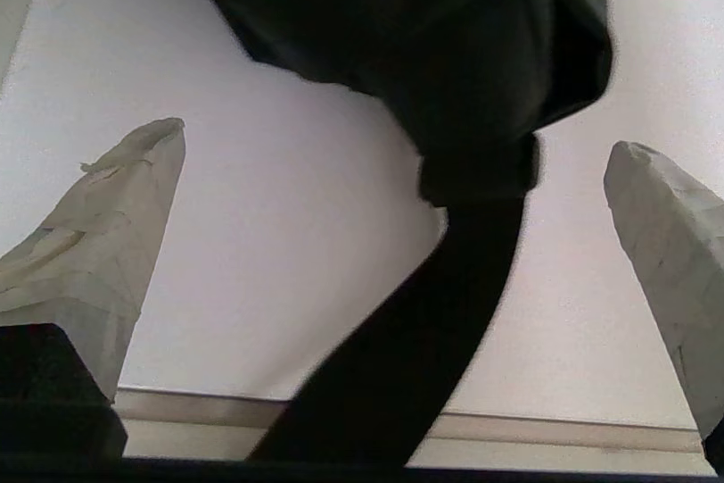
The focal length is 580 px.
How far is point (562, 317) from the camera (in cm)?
25.0
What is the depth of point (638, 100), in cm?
30.8
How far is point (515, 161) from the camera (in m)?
0.21
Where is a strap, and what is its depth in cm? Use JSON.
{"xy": [357, 417], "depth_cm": 20.0}
